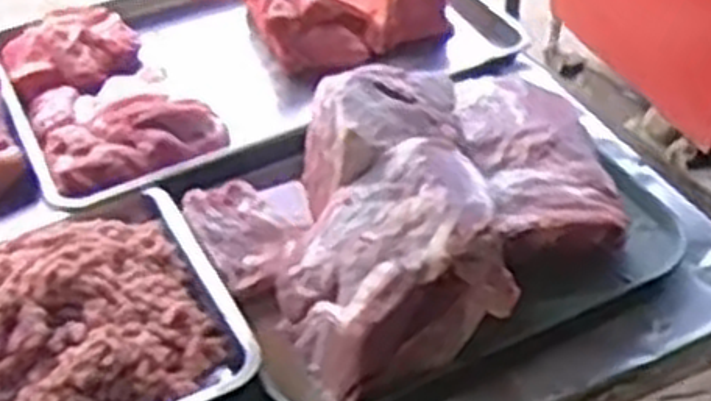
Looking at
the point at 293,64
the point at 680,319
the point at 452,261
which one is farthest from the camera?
the point at 293,64

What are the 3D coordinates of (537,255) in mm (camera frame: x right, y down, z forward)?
(168, 50, 1030)

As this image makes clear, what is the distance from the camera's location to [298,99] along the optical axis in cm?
131.5

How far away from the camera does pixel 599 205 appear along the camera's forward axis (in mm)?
1035

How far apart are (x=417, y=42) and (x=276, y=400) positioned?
555 millimetres

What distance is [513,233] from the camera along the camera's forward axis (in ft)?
3.34

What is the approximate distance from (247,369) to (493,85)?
0.43 meters

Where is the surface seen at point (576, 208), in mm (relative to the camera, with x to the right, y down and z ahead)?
(206, 7, 1038)

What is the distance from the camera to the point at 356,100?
1056 millimetres

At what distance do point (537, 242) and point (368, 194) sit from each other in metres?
0.16

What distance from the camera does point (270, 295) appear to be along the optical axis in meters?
1.05

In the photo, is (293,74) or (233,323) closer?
(233,323)

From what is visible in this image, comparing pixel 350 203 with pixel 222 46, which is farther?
pixel 222 46

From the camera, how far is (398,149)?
1.02 meters

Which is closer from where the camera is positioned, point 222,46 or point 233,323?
point 233,323

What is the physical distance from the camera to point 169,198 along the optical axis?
3.797 feet

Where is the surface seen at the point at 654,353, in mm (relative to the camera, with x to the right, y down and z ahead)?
(268, 137, 999)

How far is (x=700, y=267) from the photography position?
106.3cm

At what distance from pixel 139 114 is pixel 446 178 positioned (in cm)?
40.2

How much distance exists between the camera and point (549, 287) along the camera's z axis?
41.06 inches

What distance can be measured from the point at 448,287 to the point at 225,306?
0.22 m

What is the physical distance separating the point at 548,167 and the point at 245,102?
41.6cm

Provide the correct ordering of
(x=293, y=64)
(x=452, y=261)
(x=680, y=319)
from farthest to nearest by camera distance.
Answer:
(x=293, y=64)
(x=680, y=319)
(x=452, y=261)
